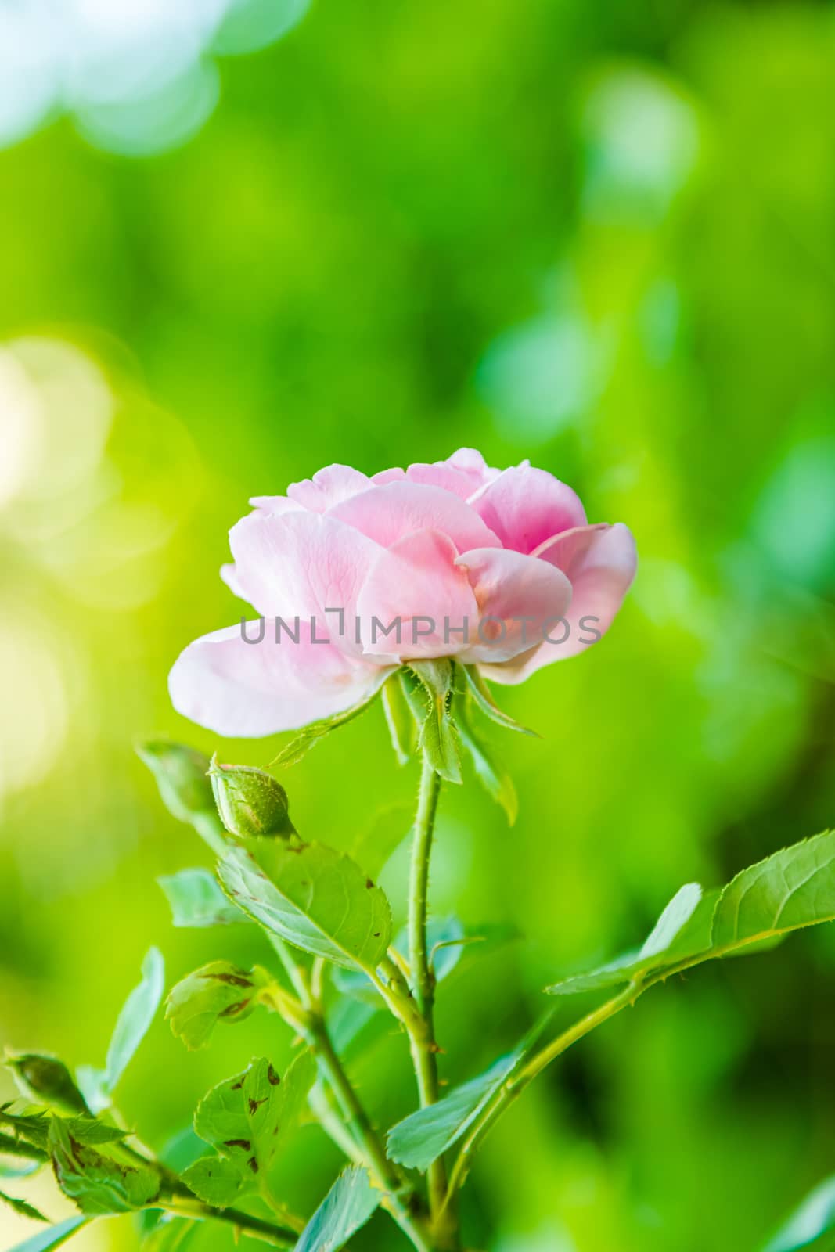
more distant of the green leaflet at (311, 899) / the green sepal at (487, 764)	the green sepal
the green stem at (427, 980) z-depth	21.4 cm
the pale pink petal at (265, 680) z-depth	22.1 cm
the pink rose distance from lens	20.6 cm
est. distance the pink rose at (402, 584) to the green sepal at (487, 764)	4.0 cm
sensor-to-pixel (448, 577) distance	20.7 cm
